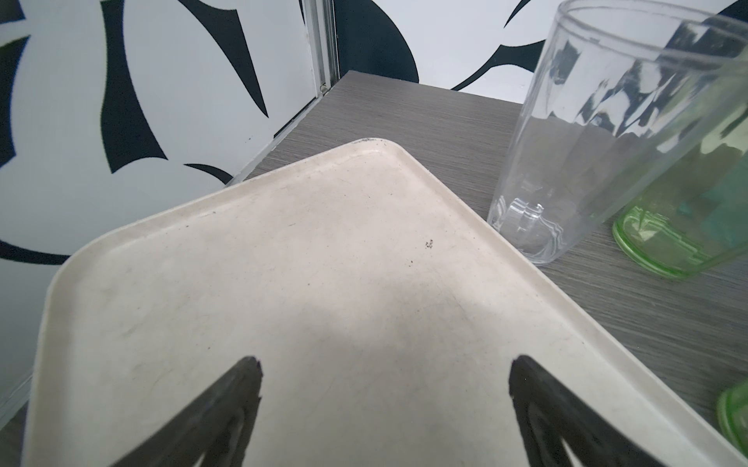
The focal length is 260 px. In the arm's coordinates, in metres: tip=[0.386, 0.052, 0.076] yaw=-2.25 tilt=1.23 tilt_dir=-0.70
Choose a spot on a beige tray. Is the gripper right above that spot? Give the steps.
Beige tray: pixel (333, 269)
Spot straight below the gripper: (375, 408)
Gap right in the picture ≈ -0.030 m
Gap up in the picture ≈ 0.077 m
Picture right, in the arm's axes = (cos(yaw), sin(yaw)) = (cos(-2.25), sin(-2.25)) = (-0.628, -0.778)
Picture up, in the arm's axes = (-sin(yaw), cos(yaw)) = (0.778, -0.628)
Move = gap right × picture right + gap up × picture up = -0.030 × (-0.628, -0.778) + 0.077 × (0.778, -0.628) = (0.079, -0.025) m
New position = tip + move = (0.386, 0.052) + (0.079, -0.025) = (0.465, 0.027) m
Length of the move = √(0.079² + (-0.025)²) = 0.083 m
Lined up (within 0.02 m)? 0.083 ≥ 0.02, so no
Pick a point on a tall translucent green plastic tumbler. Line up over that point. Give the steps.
Tall translucent green plastic tumbler: pixel (674, 239)
Spot straight below the gripper: (375, 408)
Gap right in the picture ≈ 0.207 m
Gap up in the picture ≈ 0.089 m
Picture right, in the arm's axes = (cos(yaw), sin(yaw)) = (cos(-2.25), sin(-2.25)) = (-0.628, -0.778)
Picture up, in the arm's axes = (-sin(yaw), cos(yaw)) = (0.778, -0.628)
Move = gap right × picture right + gap up × picture up = 0.207 × (-0.628, -0.778) + 0.089 × (0.778, -0.628) = (-0.061, -0.217) m
New position = tip + move = (0.386, 0.052) + (-0.061, -0.217) = (0.325, -0.165) m
Length of the move = √((-0.061)² + (-0.217)²) = 0.225 m
Already lined up (within 0.02 m)? 0.225 ≥ 0.02, so no
